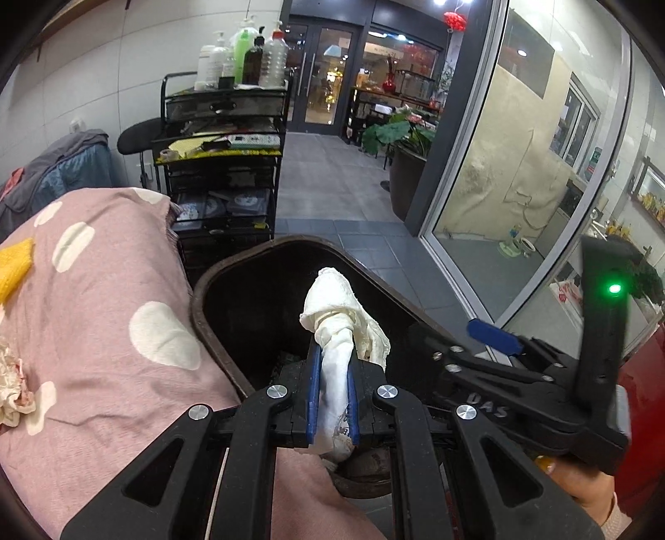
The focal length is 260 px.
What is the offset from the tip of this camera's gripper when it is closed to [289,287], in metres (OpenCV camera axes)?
(-0.065, -0.023, 0.242)

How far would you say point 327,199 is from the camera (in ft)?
6.777

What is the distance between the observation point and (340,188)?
226.7 cm

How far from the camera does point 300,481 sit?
0.123 metres

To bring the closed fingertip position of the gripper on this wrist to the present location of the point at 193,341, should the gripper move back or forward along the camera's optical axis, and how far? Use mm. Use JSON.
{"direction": "forward", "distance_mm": 57}

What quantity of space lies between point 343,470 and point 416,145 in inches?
85.03

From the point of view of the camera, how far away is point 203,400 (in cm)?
12.6

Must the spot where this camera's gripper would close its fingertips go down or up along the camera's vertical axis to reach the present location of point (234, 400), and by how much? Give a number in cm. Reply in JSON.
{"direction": "down", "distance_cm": 5.3}

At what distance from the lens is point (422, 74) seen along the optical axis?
3.112m

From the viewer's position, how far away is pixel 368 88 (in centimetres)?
315.4

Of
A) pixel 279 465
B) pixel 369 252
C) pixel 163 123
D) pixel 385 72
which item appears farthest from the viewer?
pixel 385 72

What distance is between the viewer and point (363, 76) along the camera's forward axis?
3058 millimetres

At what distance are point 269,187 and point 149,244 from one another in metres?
0.548

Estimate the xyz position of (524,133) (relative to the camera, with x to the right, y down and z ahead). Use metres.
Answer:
(1.215, -0.925, 1.088)

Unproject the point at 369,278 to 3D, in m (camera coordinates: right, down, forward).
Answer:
(0.044, -0.001, 0.313)

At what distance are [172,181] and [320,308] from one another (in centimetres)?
74.7

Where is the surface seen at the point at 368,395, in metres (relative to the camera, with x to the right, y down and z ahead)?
(0.012, 0.039, 0.080)

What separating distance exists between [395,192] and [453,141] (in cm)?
82.4

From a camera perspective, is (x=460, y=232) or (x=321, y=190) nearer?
(x=460, y=232)

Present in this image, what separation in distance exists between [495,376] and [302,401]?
0.096m

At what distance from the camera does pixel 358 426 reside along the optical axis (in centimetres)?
6.6

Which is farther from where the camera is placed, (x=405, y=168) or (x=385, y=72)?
(x=385, y=72)

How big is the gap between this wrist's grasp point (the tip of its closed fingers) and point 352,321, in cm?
2.1

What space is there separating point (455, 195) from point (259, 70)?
127.1 centimetres

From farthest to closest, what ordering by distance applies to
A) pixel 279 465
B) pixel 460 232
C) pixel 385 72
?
pixel 385 72
pixel 460 232
pixel 279 465

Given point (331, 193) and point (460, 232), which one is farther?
point (331, 193)

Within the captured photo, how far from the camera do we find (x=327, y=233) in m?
1.485
